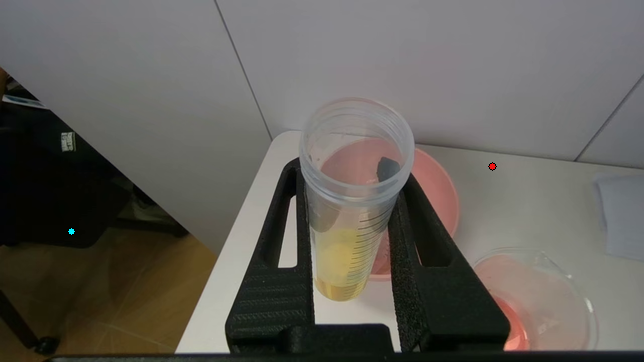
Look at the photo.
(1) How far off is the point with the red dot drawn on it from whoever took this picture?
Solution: about 15.7 inches
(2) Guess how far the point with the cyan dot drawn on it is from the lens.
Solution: about 34.6 inches
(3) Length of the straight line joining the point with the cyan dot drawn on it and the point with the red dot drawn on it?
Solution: about 40.3 inches
